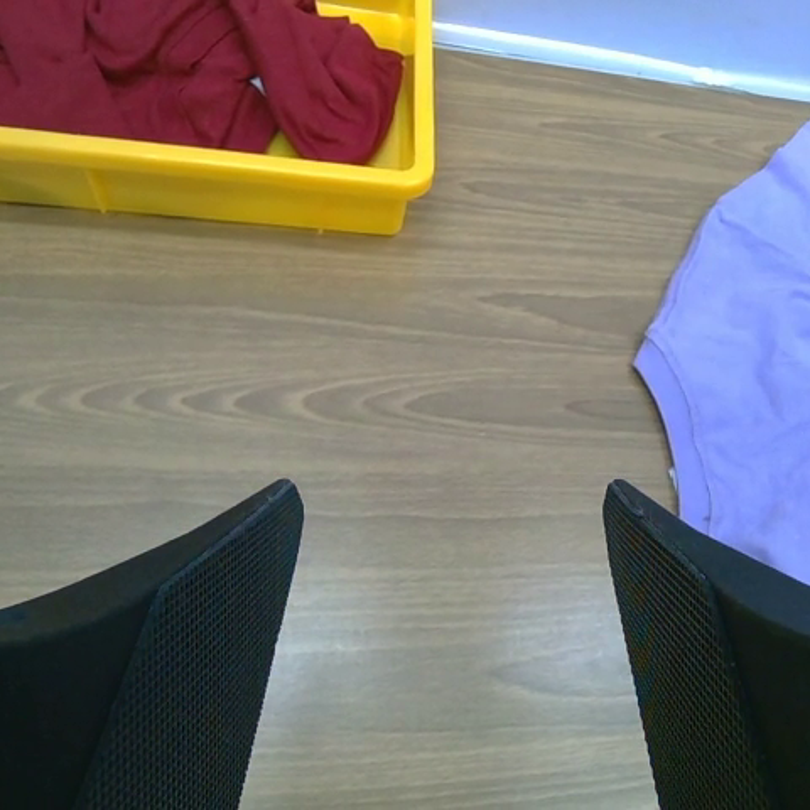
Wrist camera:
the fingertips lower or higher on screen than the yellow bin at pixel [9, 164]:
Lower.
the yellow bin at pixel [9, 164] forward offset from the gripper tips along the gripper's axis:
243 millimeters.
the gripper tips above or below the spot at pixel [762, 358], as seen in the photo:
Below.
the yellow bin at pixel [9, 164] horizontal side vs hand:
Left.
